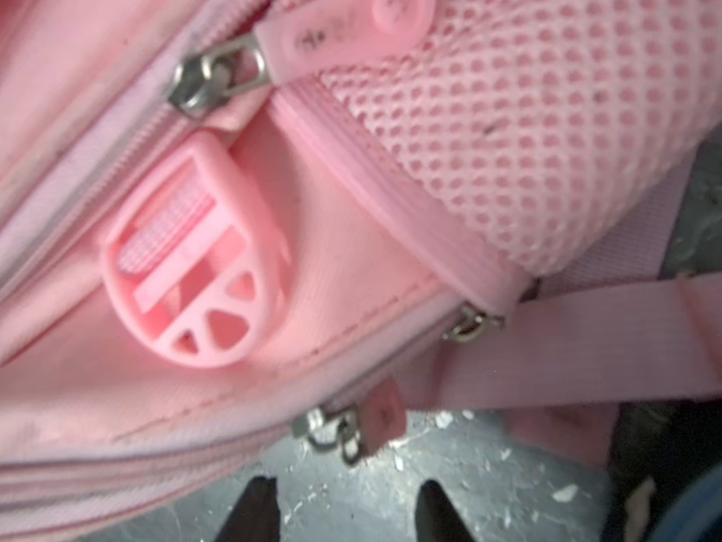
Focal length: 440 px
which way does the bag @ 94,256 need to move to get to the zip slider @ 369,19? left or right? -> right
After the gripper moves 0.04 meters in its pointing direction, are the fingertips short of the point level with the bag @ 94,256? Yes or no? -> No.
Say whether the zip slider @ 369,19 appears up or down from the bag @ 94,256 in the image. -> up
